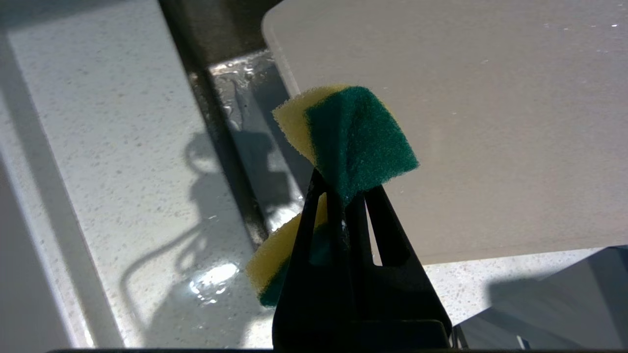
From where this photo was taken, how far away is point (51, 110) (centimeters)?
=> The distance between the lens and point (51, 110) is 33.9 cm.
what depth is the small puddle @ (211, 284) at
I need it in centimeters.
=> Looking through the camera, the small puddle @ (211, 284) is about 34.4 cm away.
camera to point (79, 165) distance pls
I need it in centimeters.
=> The camera sees point (79, 165) at a depth of 33.7 cm.
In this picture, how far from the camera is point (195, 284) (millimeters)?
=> From where the picture was taken, point (195, 284) is about 341 mm away.
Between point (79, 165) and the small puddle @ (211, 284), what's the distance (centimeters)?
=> A string stretched from point (79, 165) to the small puddle @ (211, 284) would measure 19.0 cm.
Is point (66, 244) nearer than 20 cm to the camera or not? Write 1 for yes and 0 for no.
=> 0
